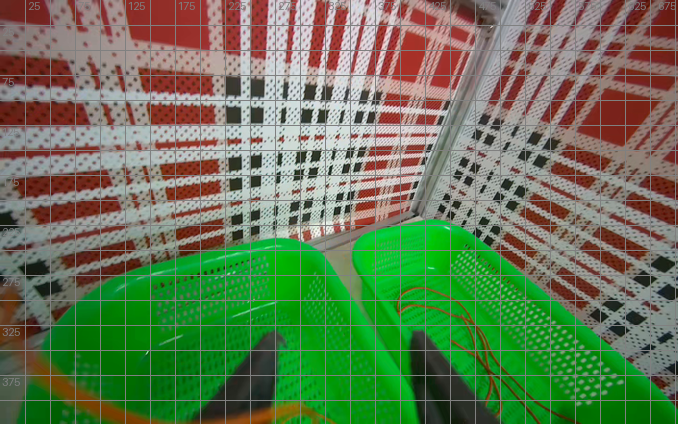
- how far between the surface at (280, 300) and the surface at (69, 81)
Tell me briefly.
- Roughly 32.0 cm in a straight line.
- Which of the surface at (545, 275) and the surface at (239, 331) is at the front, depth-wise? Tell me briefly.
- That would be the surface at (239, 331).
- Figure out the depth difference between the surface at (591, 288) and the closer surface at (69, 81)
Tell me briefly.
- It's 25.6 cm farther away.
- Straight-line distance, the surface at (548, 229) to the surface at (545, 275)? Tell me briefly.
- ~10.0 cm
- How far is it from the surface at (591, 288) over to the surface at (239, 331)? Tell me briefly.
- About 64.9 cm.
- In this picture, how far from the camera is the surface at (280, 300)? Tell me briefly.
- Roughly 36.6 cm.
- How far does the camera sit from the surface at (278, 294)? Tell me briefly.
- 36.3 cm.
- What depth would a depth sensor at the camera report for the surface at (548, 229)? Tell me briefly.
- Roughly 50.3 cm.
